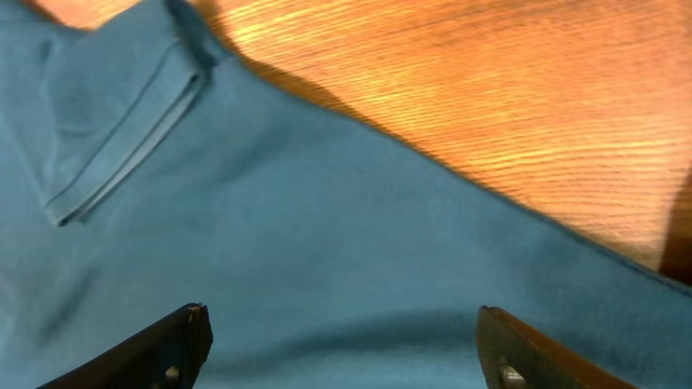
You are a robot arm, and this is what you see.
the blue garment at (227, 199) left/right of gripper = left
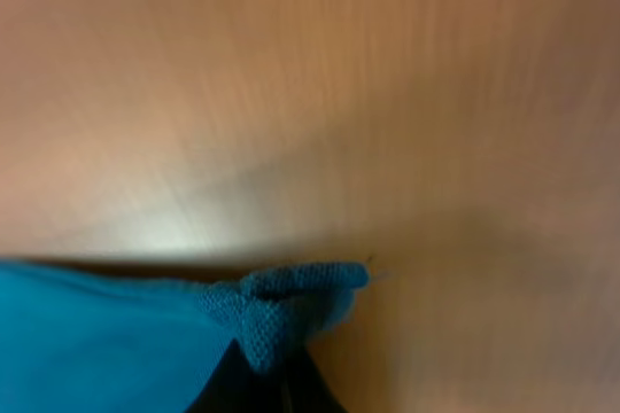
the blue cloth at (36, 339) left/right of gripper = left
